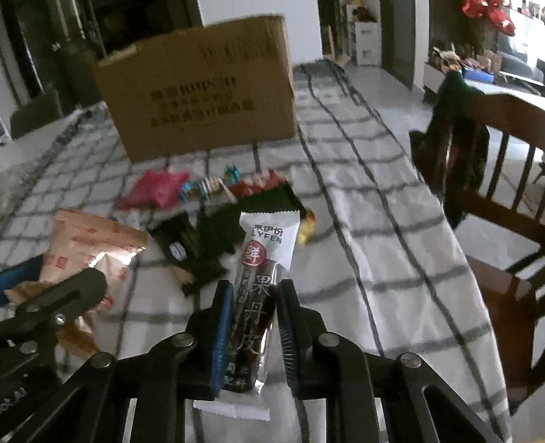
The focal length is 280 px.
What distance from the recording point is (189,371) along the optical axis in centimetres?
6.6

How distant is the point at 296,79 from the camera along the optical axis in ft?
1.686

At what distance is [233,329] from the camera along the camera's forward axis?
4.02 inches

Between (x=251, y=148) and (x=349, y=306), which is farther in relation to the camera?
(x=251, y=148)

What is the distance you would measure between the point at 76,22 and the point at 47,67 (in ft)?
1.400

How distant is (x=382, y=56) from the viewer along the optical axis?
283.8cm

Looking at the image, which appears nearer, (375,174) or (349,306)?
(349,306)

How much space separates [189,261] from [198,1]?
4.649 feet

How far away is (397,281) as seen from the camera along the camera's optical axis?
18.3 centimetres

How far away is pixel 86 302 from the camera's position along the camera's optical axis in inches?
3.92

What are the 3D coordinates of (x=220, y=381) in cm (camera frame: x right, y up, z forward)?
(-1.4, -4.6, 6.8)

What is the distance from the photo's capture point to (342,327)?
0.532ft

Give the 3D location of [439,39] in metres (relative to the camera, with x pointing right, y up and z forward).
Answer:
(1.475, 1.538, 1.654)

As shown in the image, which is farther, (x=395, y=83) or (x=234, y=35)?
(x=395, y=83)

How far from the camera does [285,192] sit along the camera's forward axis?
22.2 cm

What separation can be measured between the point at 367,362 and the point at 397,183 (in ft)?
0.722

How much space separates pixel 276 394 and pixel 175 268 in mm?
120

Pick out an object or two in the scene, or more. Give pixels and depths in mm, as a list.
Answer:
- narrow fruit-leather bar (257, 290): 113 mm
